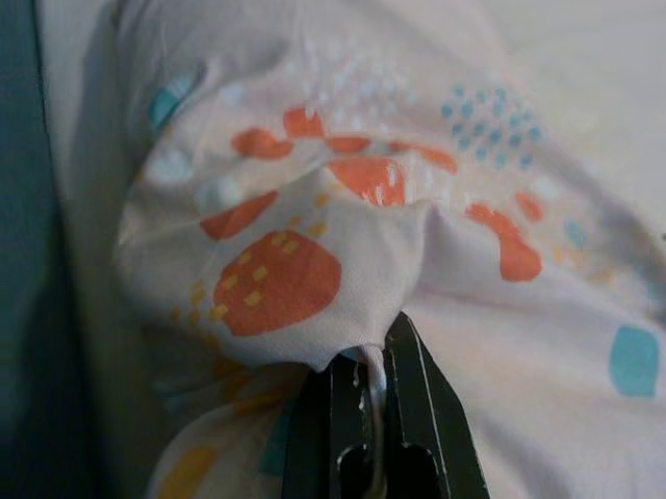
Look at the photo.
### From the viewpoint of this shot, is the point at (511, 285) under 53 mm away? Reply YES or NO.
NO

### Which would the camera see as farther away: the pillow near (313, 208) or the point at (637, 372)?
the point at (637, 372)

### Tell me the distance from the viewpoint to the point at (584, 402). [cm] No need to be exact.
11 cm

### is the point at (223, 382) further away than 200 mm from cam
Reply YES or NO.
NO

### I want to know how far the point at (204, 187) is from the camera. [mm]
141 mm

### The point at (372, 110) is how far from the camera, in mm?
179 mm

